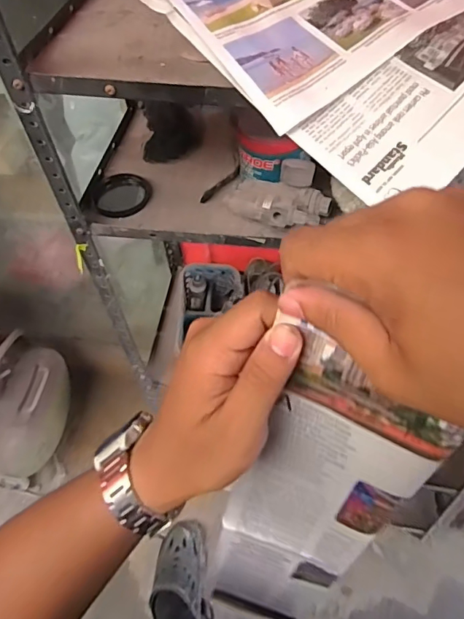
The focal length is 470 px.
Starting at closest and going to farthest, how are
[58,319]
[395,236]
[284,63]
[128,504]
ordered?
[395,236], [128,504], [284,63], [58,319]

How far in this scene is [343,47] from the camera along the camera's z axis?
406 millimetres

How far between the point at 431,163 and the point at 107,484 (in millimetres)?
337

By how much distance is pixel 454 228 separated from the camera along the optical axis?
0.172 meters

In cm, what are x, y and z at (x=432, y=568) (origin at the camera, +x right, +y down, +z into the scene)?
(50.7, 62.5, 144.2)

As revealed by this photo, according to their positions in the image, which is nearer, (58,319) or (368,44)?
(368,44)

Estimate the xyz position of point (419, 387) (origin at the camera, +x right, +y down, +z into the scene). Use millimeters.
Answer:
(68, 25, 189)

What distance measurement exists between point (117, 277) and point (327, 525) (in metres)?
1.046

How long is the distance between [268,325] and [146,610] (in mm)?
1424

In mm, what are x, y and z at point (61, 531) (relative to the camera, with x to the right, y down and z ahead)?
(-113, 138, 346)

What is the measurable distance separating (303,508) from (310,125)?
29.5cm

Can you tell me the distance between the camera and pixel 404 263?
6.86 inches

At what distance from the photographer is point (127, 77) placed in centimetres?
46.5

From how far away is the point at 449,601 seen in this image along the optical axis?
1.418 meters

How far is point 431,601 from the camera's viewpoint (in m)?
1.417

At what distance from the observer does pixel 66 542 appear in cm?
34.1

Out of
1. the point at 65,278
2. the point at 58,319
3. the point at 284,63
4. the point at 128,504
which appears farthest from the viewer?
the point at 58,319

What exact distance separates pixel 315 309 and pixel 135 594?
4.835 ft

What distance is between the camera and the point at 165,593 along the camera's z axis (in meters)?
1.393

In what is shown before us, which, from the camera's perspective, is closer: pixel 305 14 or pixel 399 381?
pixel 399 381

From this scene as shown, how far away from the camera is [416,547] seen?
1.455m

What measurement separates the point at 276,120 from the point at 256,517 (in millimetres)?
319

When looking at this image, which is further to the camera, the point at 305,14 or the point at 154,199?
the point at 154,199
